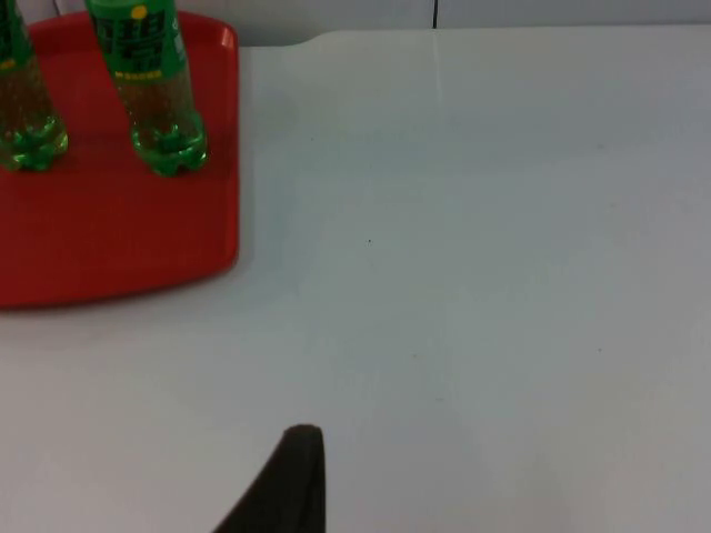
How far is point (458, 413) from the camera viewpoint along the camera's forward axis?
43.0 cm

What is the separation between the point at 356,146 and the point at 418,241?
0.128 metres

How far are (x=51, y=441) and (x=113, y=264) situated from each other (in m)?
0.144

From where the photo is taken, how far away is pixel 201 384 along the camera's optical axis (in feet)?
1.467

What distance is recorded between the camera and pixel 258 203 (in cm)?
55.8

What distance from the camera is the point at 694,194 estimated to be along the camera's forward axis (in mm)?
555

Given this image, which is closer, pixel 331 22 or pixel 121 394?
pixel 121 394

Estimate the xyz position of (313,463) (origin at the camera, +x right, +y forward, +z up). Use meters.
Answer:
(-0.006, 0.098, -0.026)

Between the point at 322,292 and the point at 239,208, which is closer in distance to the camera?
the point at 322,292

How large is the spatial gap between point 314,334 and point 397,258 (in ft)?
0.306

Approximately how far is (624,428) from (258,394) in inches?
9.10

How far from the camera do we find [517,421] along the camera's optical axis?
1.397ft

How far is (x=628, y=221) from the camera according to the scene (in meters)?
0.536

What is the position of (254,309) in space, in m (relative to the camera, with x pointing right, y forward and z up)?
(-0.071, 0.487, -0.017)

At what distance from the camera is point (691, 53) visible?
688 millimetres

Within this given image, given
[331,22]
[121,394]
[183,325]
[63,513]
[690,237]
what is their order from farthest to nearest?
[331,22] → [690,237] → [183,325] → [121,394] → [63,513]

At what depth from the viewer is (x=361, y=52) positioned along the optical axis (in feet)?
2.297

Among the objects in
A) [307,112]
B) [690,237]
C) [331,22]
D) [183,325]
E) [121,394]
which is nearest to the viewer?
[121,394]

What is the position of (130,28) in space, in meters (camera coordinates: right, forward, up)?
(-0.154, 0.471, 0.178)

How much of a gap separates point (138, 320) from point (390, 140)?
0.894 feet

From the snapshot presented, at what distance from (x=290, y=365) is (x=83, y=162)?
0.284 metres

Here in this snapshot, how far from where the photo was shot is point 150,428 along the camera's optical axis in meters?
0.428
